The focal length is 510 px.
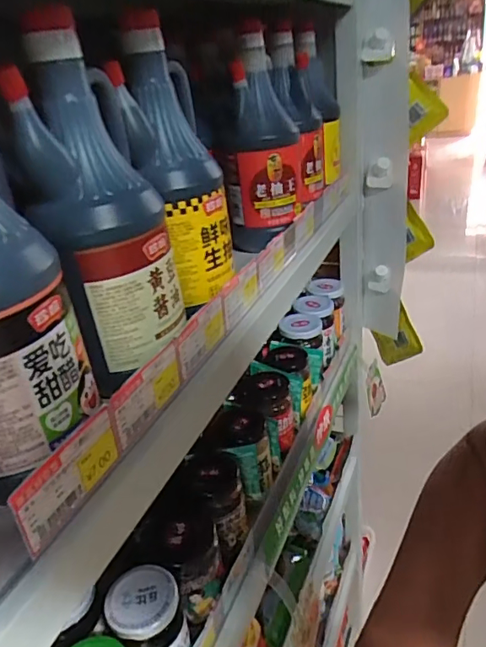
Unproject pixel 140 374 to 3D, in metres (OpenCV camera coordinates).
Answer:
(-0.060, 0.030, 0.299)

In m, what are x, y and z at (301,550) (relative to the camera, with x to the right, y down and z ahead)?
(0.089, 0.345, 0.771)

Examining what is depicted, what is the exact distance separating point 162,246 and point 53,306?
0.299 ft

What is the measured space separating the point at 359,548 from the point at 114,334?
4.732 ft

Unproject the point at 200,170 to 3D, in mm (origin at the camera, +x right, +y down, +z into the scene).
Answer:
(-31, -111, 369)

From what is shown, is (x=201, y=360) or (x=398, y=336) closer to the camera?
(x=201, y=360)

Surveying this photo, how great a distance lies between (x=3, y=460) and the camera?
24.2 centimetres

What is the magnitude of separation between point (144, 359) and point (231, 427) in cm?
23.5

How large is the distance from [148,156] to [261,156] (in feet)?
0.598

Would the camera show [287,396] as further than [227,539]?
Yes

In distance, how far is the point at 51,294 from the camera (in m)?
0.243

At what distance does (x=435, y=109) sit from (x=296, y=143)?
0.291 m

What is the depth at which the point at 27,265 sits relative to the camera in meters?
0.234

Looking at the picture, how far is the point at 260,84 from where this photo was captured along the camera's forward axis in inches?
19.33

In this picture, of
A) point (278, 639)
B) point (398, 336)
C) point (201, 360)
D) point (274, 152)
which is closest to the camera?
point (201, 360)

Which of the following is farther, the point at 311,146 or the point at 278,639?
the point at 278,639

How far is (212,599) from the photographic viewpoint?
0.449 metres

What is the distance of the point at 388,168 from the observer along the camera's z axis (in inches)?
28.65

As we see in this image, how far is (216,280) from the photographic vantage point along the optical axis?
39.9cm

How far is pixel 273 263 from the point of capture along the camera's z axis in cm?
47.9

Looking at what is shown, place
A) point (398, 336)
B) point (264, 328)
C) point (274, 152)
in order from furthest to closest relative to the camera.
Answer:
point (398, 336), point (274, 152), point (264, 328)

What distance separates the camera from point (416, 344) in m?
0.770

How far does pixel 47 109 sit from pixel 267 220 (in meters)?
0.293
